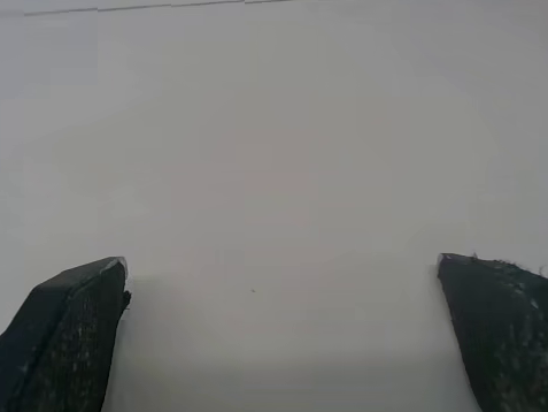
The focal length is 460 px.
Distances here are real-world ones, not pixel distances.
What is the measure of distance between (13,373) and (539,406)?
7.5 cm

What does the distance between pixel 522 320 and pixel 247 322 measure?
2.19 inches

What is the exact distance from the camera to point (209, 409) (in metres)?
0.090

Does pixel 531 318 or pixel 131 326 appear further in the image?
pixel 131 326

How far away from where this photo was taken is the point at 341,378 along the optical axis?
9.5cm

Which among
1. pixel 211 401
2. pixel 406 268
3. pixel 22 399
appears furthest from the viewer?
pixel 406 268

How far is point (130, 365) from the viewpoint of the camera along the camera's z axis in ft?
0.313

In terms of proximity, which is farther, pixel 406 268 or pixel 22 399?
pixel 406 268

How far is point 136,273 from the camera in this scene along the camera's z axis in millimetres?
108

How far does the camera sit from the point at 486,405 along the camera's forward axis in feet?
0.261

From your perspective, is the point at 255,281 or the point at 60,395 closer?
the point at 60,395

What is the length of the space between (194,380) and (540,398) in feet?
0.207

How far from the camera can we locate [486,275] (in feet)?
0.269

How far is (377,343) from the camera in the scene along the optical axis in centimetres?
10.0

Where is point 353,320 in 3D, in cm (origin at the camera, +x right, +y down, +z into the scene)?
(1.8, 2.6, 10.4)

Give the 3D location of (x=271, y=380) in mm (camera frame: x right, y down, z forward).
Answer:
(-1, 37, 94)

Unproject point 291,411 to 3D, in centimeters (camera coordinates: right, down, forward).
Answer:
(0.4, 4.2, 9.0)

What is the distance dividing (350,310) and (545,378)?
4.5 centimetres

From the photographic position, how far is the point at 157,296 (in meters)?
0.105

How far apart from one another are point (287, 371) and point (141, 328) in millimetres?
35

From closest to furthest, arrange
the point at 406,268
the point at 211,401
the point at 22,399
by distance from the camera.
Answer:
the point at 22,399, the point at 211,401, the point at 406,268

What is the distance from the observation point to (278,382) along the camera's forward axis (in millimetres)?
94
